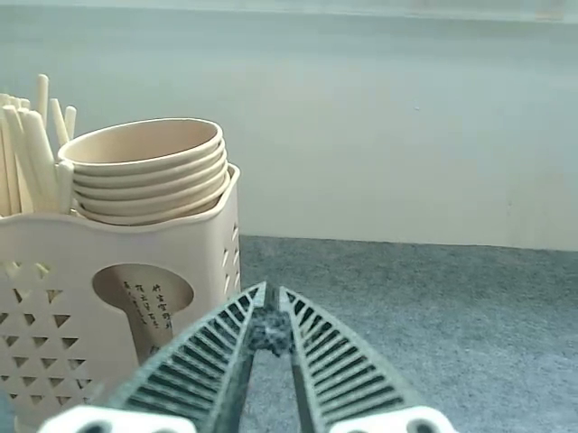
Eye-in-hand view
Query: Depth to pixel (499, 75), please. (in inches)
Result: Approximately 15.5 in.
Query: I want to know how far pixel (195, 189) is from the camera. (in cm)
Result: Approximately 18.2 cm.
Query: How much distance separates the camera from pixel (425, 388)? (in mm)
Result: Approximately 292 mm.
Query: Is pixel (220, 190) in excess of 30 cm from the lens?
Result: No.
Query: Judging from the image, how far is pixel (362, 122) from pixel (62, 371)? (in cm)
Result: Approximately 33.5 cm.
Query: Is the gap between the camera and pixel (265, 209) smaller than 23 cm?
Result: No.
